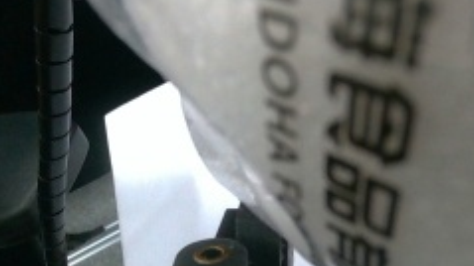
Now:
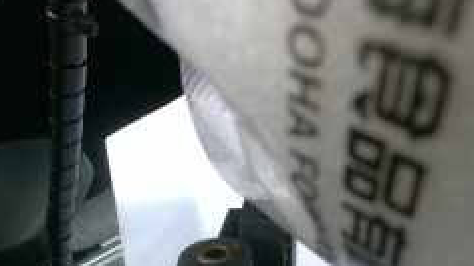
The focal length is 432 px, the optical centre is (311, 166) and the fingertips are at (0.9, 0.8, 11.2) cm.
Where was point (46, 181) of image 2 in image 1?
[36, 154]
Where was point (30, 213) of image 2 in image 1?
[20, 186]
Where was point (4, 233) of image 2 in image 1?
out of view
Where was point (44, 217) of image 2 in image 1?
[35, 190]
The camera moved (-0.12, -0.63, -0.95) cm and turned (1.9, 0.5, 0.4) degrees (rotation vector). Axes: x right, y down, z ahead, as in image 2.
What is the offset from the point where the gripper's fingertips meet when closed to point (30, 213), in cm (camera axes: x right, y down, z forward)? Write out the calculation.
Same point in image 1: (20, 186)
Lens distortion: small
Without the rotation = (20, 186) rotated by (-1.9, -0.5, -0.4) degrees = (14, 203)
Disparity in x = 14 - 30 = -16 px
Pixels from centre = 14 - 311 = -297 px
Depth = (focal length × move right - pixels from centre × move ahead) / disparity = (432 × (-0.12) - (-297) × (-0.95)) / (-16) = (-51.84 - 282.15) / (-16) = -333.99 / (-16) = 20.9 cm
Right of the camera = (x - centre x) × depth / focal length = (30 - 311) × 20.9 / 432 = -13.6 cm
Down from the camera = (y - centre y) × depth / focal length = (213 - 166) × 20.9 / 432 = 2.3 cm
Offset = (right, down, depth) - fingertips = (-13.6, 2.3, 20.9) - (0.9, 0.8, 11.2) = (-14.5, 1.5, 9.7) cm
Would the fingertips close on that exact spot? no
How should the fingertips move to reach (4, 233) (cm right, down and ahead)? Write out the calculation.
Same point in image 1: out of view, so can't triangulate
Depth by eye ≈ 20.2 cm
Right of the camera ≈ -14.5 cm
Down from the camera ≈ 3.2 cm
Offset = (right, down, depth) - fingertips = (-14.5, 3.2, 20.2) - (0.9, 0.8, 11.2) = (-15.4, 2.4, 9.0) cm
Would the fingertips close on that exact spot? no
